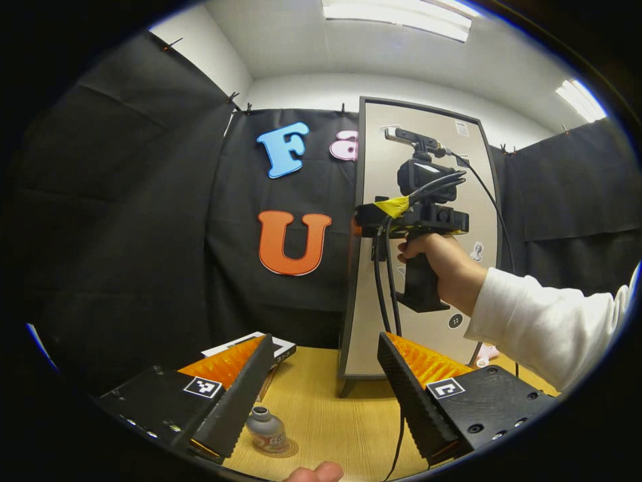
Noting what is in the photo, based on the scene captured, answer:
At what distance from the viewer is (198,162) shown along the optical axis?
78.7cm

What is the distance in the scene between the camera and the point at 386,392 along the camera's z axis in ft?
1.574

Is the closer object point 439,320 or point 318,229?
point 439,320

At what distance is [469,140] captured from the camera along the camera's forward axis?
425 mm

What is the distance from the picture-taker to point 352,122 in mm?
1022

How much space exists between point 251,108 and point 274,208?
795 mm

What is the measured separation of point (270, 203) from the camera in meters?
0.977

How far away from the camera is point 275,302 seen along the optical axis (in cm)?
90.5

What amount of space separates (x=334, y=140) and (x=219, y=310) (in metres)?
1.127

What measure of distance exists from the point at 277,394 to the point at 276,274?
0.575 metres

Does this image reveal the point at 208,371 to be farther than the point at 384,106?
No

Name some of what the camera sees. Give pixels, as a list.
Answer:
- bottle (266, 430)

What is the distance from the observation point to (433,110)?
443 mm

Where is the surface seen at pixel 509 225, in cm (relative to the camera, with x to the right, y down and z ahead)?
(115.1, -11.7, 93.6)

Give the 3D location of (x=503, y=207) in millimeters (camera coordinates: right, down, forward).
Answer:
(1118, -244, 946)

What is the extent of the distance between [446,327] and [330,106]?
1346mm

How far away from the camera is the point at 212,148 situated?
0.855 metres

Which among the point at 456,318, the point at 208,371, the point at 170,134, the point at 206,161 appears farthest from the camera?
the point at 206,161
